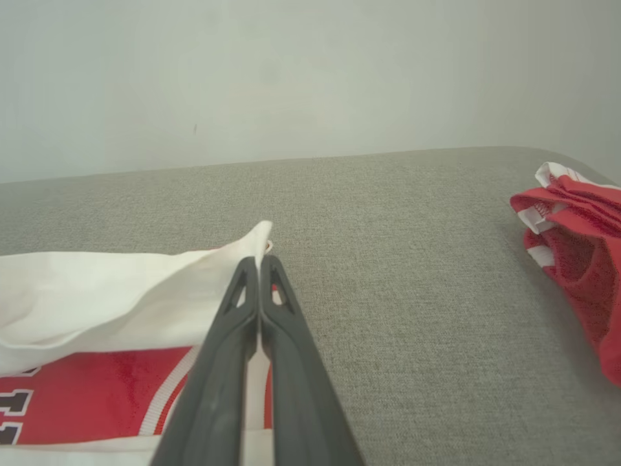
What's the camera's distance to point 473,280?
20.4cm
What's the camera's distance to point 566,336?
17.3cm
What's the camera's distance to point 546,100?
51.6cm
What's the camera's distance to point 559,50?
48.1cm
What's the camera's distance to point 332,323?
17.7cm
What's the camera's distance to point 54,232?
25.2cm
